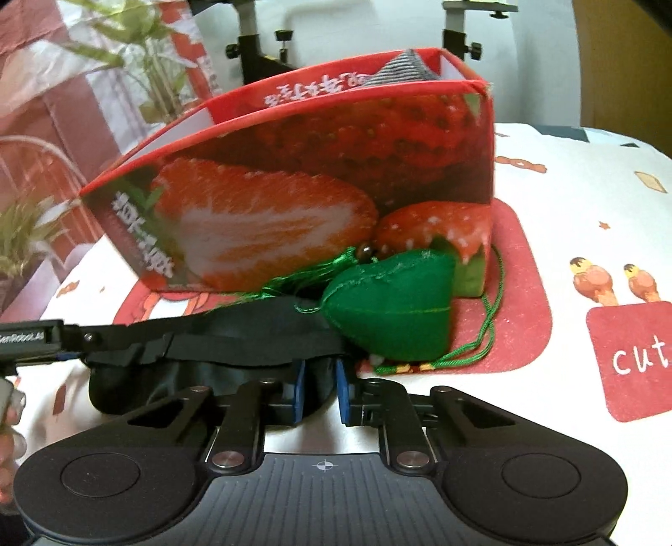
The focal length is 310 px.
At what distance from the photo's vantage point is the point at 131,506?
3.7 centimetres

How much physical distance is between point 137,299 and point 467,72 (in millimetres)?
341

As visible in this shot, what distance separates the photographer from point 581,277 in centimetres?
16.0

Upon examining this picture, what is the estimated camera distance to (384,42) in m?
0.80

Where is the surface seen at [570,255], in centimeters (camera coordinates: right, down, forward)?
(18.2, -2.9, 17.4)

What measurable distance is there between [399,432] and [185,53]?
0.90 m

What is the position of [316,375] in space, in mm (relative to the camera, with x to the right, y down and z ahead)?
(-2, 40, 153)

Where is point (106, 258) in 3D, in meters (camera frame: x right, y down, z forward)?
(-0.331, -0.055, 0.401)

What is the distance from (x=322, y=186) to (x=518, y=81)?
113.1cm

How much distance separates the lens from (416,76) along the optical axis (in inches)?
8.34

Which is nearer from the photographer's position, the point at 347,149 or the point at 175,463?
the point at 175,463

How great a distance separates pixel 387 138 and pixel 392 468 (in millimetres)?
122

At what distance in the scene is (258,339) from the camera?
0.18 metres

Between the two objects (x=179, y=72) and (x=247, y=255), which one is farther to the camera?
(x=179, y=72)

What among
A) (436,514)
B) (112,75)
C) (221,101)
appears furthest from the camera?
(112,75)

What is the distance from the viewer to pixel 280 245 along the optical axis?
189 mm

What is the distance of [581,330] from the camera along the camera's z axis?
0.14 meters

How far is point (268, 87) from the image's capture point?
0.31m

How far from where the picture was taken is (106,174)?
18.2 cm

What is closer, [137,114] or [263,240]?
[263,240]

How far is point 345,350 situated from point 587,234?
0.22m

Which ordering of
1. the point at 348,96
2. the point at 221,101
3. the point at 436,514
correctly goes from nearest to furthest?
the point at 436,514
the point at 348,96
the point at 221,101

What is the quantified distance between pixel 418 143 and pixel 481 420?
108 mm
